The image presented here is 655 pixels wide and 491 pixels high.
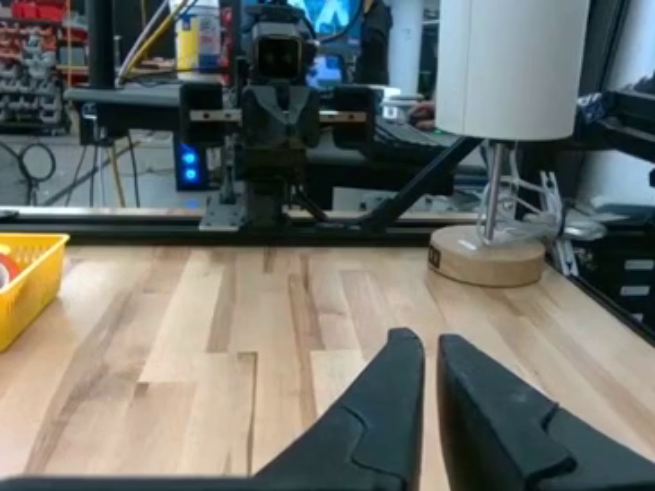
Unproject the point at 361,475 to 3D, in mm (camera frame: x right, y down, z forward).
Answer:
(3, 23, 57)

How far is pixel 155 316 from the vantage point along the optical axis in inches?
20.05

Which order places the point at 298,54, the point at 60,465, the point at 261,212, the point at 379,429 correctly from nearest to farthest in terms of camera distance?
the point at 379,429, the point at 60,465, the point at 298,54, the point at 261,212

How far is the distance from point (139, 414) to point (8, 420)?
79 mm

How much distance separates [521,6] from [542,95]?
0.088m

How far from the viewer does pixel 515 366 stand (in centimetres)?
44.6

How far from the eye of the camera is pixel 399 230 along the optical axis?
720 millimetres

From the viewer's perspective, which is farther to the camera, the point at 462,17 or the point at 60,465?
the point at 462,17

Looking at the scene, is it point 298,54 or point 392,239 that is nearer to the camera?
point 298,54

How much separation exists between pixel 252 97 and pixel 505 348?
0.319 m

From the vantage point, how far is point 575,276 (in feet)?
1.995

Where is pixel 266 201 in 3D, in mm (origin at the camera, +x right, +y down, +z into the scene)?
(-71, -52, 699)

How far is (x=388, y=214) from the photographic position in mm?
709

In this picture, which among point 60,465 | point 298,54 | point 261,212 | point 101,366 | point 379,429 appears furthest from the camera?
point 261,212

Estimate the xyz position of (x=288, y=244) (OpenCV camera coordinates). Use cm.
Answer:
(-4.5, -0.1, 69.3)

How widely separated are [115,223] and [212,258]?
6.62 inches

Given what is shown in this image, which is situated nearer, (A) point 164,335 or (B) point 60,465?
(B) point 60,465

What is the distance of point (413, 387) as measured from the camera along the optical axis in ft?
0.266

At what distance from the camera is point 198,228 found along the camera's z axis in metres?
0.691

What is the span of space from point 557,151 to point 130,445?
1.865 ft

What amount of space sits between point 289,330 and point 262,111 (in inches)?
8.26

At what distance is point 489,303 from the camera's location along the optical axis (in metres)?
0.547

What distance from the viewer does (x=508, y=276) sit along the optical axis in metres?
0.588
